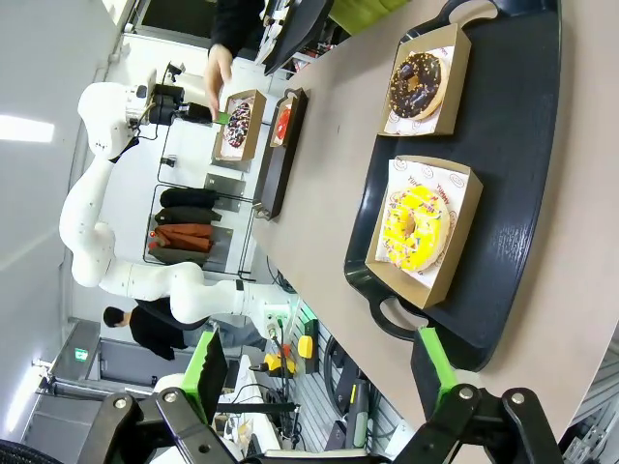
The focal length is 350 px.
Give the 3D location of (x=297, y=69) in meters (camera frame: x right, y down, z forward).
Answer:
(-0.139, -1.844, 3.483)

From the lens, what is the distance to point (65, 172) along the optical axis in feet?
10.271

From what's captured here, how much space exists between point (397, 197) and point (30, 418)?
3889 millimetres

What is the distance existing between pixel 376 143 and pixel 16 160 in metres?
2.891

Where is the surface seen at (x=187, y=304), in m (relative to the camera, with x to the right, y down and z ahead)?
(-0.373, 0.198, 1.007)

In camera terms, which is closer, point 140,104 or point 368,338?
point 368,338

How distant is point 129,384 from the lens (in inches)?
166.15

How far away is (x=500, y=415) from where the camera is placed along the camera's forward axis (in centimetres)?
9.1

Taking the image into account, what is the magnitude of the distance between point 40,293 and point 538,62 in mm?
4060

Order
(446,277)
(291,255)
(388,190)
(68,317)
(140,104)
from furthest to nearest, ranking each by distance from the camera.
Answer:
(68,317) → (291,255) → (140,104) → (388,190) → (446,277)

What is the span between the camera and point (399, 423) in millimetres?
566

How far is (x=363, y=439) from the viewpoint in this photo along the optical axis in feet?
2.029

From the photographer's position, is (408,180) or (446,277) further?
(408,180)

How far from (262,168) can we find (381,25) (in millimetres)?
740

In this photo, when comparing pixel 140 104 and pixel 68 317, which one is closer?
pixel 140 104

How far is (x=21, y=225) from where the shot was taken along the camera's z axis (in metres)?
2.310

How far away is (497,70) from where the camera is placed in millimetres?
311

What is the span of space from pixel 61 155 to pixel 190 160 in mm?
1646

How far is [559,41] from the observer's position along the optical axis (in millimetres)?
226

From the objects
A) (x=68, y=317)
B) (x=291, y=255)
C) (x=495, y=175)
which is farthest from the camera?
(x=68, y=317)

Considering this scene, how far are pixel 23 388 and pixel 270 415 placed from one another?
10.216 feet

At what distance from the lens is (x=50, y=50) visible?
201.1 centimetres

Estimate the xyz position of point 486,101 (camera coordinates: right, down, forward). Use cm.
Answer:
(19.0, -15.0, 32.7)
